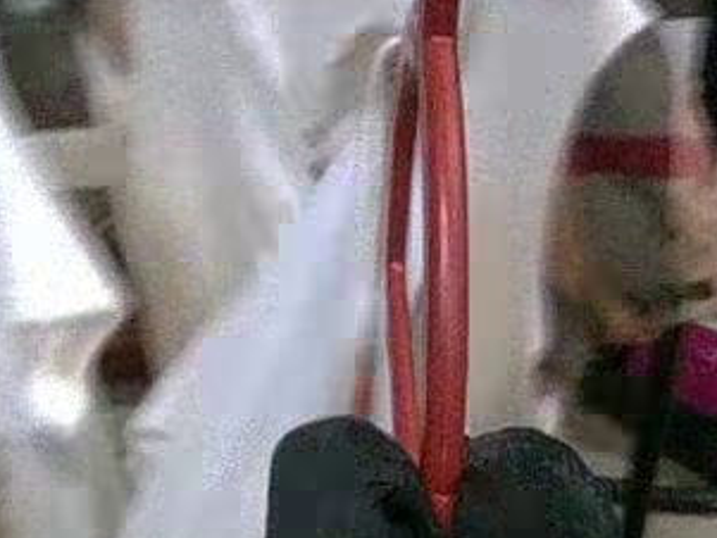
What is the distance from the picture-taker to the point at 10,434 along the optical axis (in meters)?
0.413

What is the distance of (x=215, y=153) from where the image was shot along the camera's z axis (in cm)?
55.0

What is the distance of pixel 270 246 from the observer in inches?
21.51

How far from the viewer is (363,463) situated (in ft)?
0.262

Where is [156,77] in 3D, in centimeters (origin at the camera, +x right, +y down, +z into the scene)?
(-11.6, -10.9, 56.5)

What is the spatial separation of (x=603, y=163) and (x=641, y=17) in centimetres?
5.7

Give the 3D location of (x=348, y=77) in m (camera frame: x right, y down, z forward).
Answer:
(-0.004, -0.091, 0.471)

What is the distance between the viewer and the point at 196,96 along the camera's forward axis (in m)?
0.545

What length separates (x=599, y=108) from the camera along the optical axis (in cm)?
38.8

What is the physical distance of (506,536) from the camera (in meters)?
0.072

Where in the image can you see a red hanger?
(439,260)

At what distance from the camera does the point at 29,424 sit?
16.02 inches
